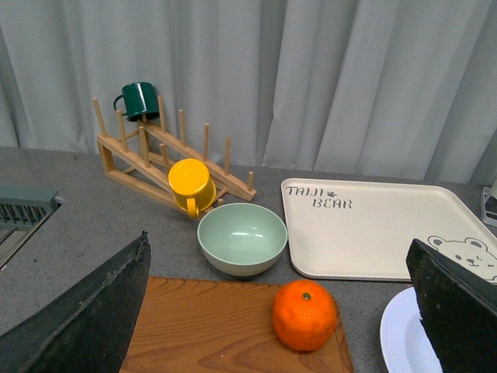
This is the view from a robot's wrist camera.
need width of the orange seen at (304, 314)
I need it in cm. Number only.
7.3
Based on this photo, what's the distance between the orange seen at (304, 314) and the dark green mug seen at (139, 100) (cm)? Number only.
53.9
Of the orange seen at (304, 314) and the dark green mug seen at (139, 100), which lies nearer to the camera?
orange
